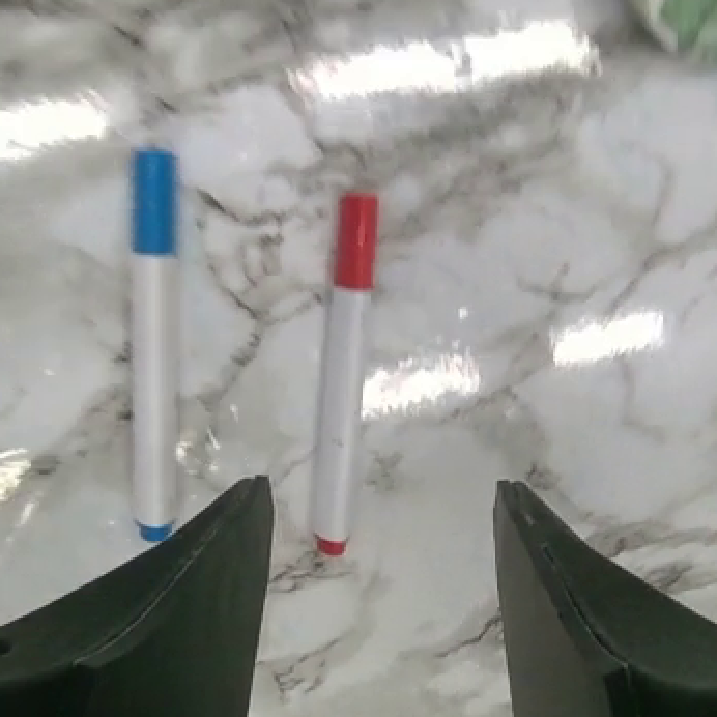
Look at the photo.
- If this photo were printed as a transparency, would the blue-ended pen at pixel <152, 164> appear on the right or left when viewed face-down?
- Right.
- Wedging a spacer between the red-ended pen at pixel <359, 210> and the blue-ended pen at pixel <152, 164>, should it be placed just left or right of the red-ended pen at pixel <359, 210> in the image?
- Left.
